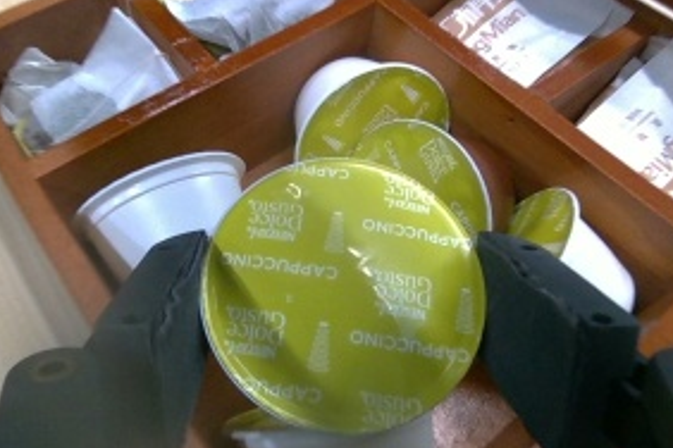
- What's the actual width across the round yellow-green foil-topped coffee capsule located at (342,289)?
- 4.8 cm or so.
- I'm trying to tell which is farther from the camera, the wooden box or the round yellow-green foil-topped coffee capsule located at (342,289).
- Looks like the wooden box.
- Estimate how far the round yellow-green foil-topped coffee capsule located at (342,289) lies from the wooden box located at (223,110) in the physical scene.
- Roughly 9.6 cm in a straight line.
